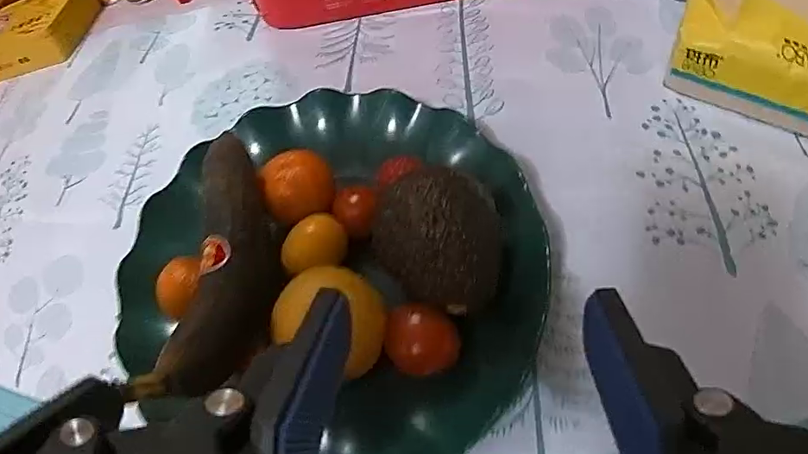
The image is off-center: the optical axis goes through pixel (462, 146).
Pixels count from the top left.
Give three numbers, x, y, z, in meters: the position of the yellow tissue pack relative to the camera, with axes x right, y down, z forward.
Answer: (0.188, -0.069, 0.287)
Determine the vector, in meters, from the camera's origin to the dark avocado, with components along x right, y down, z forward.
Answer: (-0.012, 0.035, 0.225)
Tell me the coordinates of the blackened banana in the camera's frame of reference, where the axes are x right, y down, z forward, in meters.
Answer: (-0.111, 0.046, 0.225)
